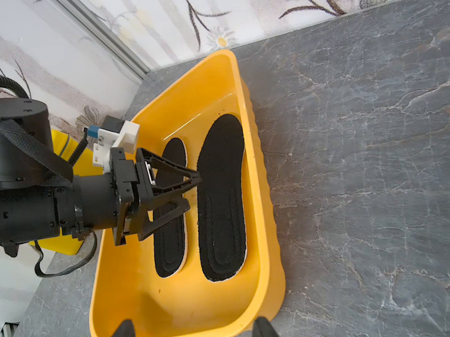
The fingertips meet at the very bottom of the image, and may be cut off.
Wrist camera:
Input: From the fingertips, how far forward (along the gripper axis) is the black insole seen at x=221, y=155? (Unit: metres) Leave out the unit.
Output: 0.288
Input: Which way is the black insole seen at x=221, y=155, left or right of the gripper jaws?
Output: right
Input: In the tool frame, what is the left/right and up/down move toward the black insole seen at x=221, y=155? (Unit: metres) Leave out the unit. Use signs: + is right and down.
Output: 0.043, 0.041
